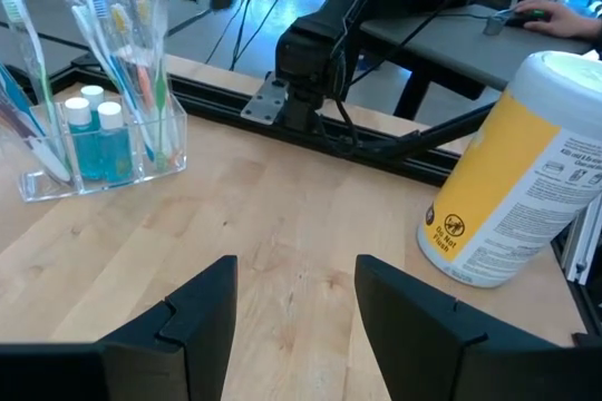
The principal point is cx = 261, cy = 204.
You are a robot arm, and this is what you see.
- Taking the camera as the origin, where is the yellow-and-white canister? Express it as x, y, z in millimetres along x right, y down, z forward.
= (220, -28, 288)
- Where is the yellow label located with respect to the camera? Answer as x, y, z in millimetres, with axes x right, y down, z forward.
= (207, -56, 291)
